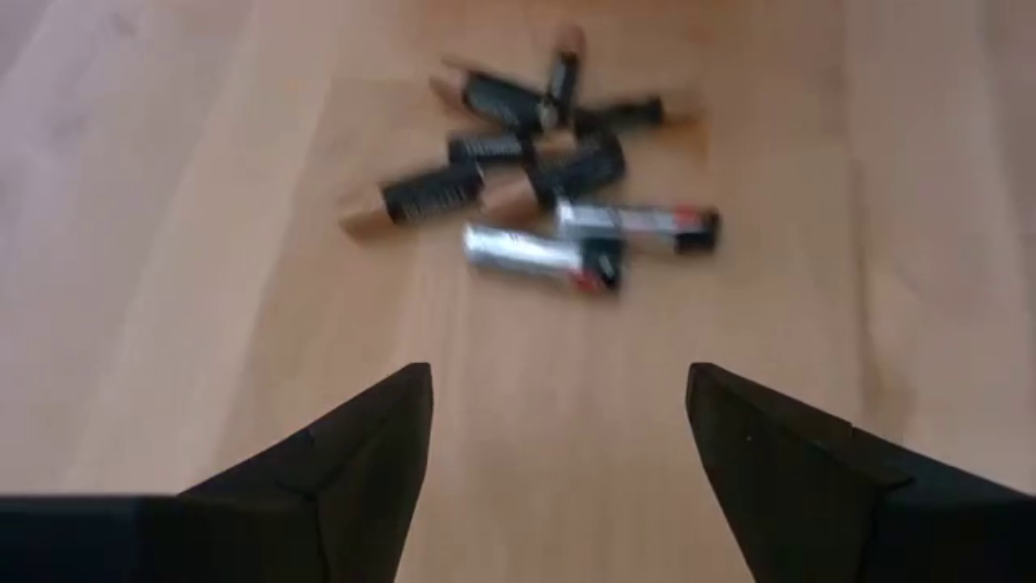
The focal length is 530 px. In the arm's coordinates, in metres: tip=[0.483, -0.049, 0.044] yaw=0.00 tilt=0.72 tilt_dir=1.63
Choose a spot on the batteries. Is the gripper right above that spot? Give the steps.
Batteries: at (543, 162)
Where the gripper would land: (567, 419)
Gap right in the picture ≈ -0.005 m
Gap up in the picture ≈ 0.081 m
Picture right, in the arm's axes = (cos(yaw), sin(yaw)) = (cos(0.00), sin(0.00)) = (1.000, 0.000)
Picture up, in the arm's axes = (-sin(yaw), cos(yaw)) = (0.000, 1.000)
Move = gap right × picture right + gap up × picture up = -0.005 × (1.000, 0.000) + 0.081 × (0.000, 1.000) = (-0.005, 0.081) m
Target = tip + move = (0.483, -0.049) + (-0.005, 0.081) = (0.478, 0.032) m
Length of the move = √((-0.005)² + 0.081²) = 0.081 m
Lined up (within 0.02 m)? 0.081 ≥ 0.02, so no
